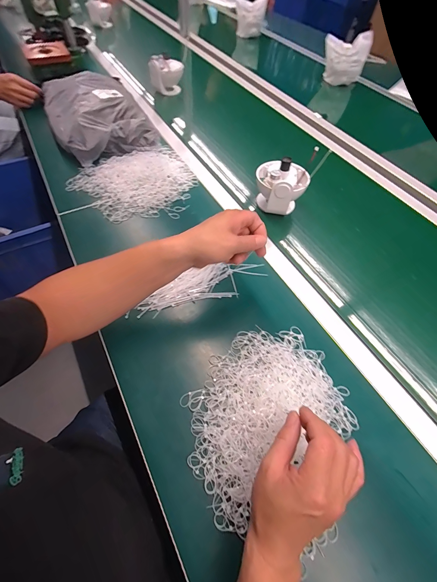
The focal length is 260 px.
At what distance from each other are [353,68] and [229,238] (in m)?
1.172

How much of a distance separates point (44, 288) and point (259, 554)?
37.8cm

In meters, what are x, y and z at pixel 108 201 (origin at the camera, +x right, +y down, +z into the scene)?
(-0.259, -0.211, 0.623)

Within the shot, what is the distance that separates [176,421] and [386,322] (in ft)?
1.344

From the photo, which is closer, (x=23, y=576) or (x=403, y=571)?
(x=23, y=576)

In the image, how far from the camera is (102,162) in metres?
0.702

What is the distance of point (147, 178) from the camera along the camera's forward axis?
657 millimetres

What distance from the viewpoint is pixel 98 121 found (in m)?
0.694

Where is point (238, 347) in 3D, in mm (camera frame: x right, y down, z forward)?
(33, 93, 439)

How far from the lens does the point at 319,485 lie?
23.2cm

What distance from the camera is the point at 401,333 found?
478mm

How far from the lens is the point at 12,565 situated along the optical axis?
0.638ft

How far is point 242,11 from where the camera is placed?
1373 millimetres

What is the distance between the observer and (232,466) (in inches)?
13.28

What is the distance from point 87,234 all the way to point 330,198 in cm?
57.3

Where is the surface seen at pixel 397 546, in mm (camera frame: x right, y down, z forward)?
(209, 298, 309)

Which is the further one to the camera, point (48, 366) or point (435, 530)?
point (48, 366)

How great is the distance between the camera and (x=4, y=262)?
810 mm

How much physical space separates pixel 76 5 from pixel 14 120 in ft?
3.862

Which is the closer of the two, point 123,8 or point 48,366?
point 48,366

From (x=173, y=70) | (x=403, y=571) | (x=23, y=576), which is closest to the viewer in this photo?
(x=23, y=576)

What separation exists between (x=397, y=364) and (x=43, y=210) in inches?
51.23

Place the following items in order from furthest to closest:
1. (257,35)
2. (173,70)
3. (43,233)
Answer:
(257,35)
(173,70)
(43,233)
